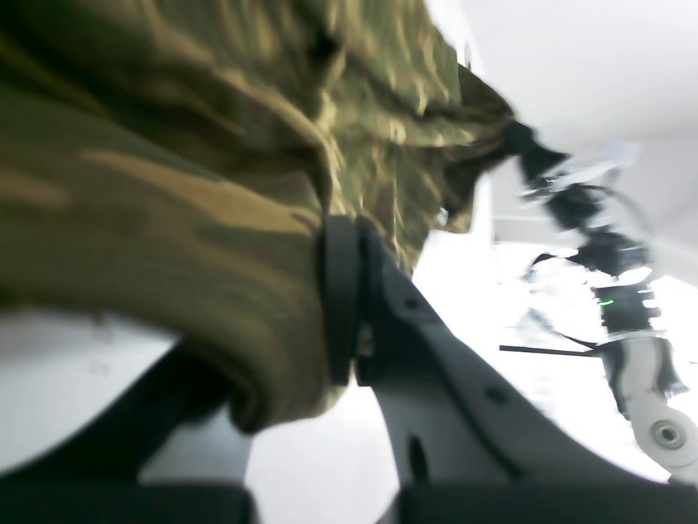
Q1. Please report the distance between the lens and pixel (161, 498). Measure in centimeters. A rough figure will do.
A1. 4cm

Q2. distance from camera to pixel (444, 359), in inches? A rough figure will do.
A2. 3in

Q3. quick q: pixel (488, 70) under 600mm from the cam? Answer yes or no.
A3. No

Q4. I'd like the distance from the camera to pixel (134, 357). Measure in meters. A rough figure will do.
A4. 0.17m

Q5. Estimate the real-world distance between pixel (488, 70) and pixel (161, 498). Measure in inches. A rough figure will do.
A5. 50in

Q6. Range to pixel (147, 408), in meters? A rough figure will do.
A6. 0.06m

